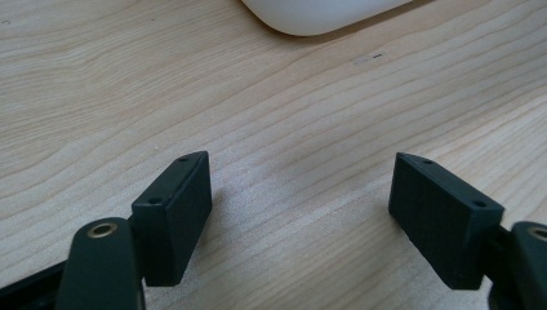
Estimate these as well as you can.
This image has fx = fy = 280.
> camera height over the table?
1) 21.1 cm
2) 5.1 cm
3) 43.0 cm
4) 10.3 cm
4
